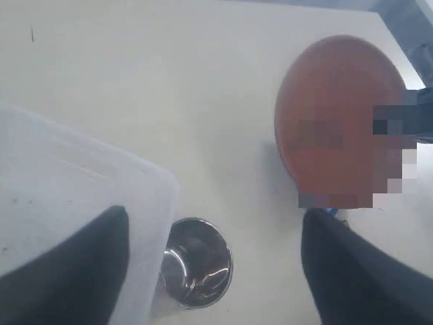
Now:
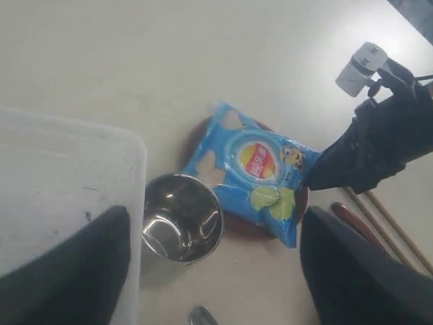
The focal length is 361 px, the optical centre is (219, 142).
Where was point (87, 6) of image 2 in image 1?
[155, 36]
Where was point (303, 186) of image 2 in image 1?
hidden
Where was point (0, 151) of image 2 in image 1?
[48, 155]
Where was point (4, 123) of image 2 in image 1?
[58, 129]
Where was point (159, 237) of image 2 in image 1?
[167, 272]
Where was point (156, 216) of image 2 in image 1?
[170, 252]
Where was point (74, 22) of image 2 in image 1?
[140, 49]
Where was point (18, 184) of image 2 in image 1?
[56, 190]
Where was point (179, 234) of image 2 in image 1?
[185, 275]
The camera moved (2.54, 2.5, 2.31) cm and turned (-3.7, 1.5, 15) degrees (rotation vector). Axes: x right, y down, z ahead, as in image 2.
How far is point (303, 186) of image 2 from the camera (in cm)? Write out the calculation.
Same point in image 1: hidden, so can't triangulate
Depth: about 40.0 cm
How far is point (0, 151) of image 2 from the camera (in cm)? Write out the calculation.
Same point in image 1: (48, 155)
Lens distortion: small
Corrected for the turn = (48, 155) rotated by (3.7, -1.5, -15) degrees = (43, 177)
Shift in x = 43 - 0 = 43 px
Pixels from centre = 43 - 219 = -176 px
Depth = (focal length * move right - pixels from centre * move ahead) / shift = (361 * 2.54 - (-176) * 2.31) / 43 = (916.94 - (-406.56)) / 43 = 1323.5 / 43 = 30.8 cm
